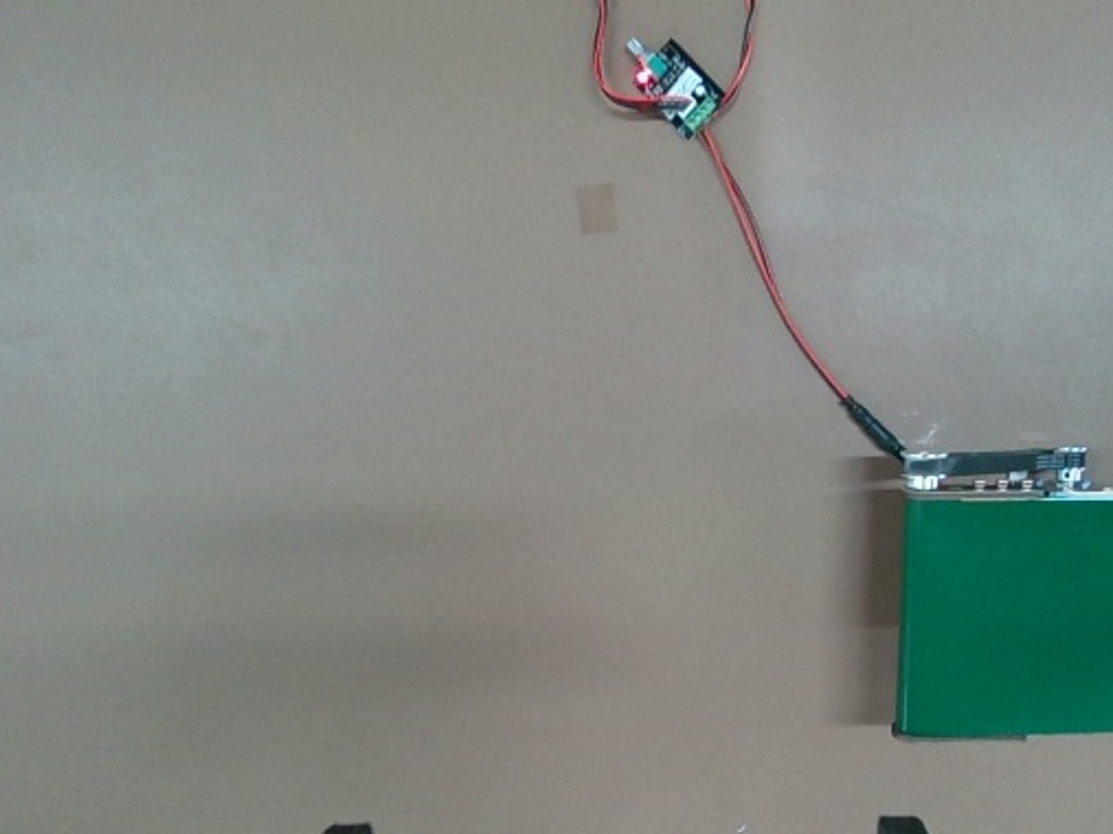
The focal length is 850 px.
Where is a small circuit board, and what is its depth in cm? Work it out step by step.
Position in the image: (670, 75)
Edge pixels: (630, 41), (709, 120)
Size in the image = √((709 − 630)² + (120 − 41)²) = 112 px
Physical size ≈ 6.8 cm
Distance = focal length × physical size ÷ size in the image = 850 × 6.8 ÷ 112 = 51.6 cm
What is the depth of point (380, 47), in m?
0.517
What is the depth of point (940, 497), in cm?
50.4
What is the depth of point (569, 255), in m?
0.541
